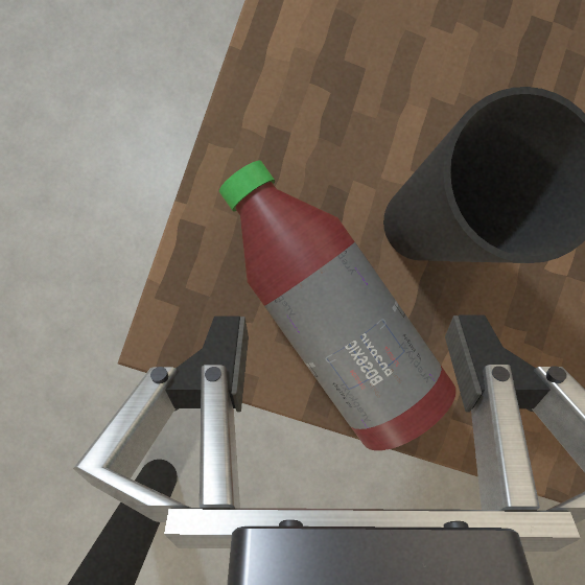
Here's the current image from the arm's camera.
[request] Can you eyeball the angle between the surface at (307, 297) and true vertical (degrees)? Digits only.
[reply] 69
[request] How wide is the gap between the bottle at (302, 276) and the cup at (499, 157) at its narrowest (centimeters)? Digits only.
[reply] 2.5
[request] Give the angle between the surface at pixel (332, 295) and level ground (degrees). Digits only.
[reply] 1
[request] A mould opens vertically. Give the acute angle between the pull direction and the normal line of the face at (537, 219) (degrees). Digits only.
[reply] 84
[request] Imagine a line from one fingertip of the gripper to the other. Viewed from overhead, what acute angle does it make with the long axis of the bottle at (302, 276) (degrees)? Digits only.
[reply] 55
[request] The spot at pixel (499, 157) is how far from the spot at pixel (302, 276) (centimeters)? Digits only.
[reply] 12.1
